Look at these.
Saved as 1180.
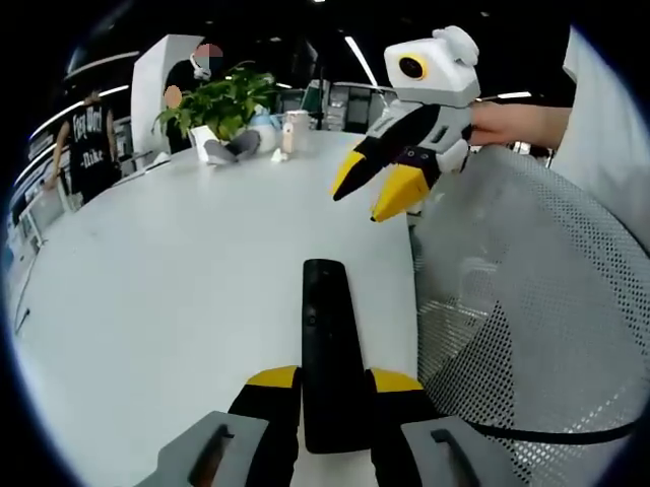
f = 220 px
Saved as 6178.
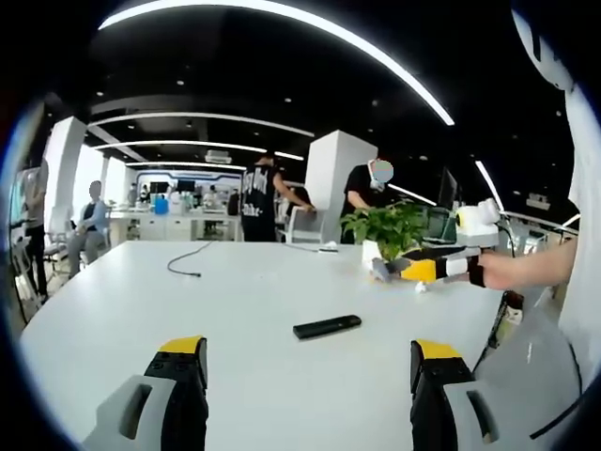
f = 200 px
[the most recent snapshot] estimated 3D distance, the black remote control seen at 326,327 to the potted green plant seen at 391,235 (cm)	53.9
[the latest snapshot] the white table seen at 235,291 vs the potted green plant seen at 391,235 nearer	white table
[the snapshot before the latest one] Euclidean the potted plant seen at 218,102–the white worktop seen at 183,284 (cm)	53.9
